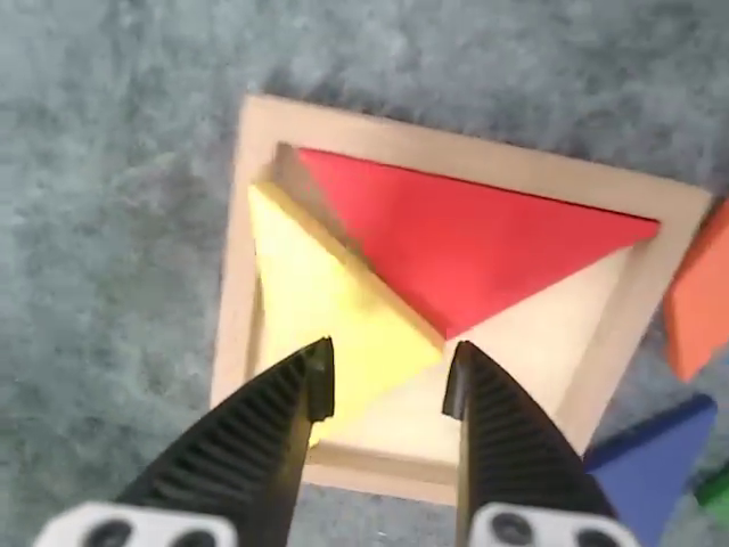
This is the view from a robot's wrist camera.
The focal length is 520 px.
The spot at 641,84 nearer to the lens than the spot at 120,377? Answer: Yep
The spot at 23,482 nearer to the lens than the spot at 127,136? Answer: Nope
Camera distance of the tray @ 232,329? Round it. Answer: About 16 cm
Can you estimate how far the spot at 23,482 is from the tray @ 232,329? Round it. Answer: About 12 cm
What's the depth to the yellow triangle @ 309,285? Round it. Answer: About 15 cm
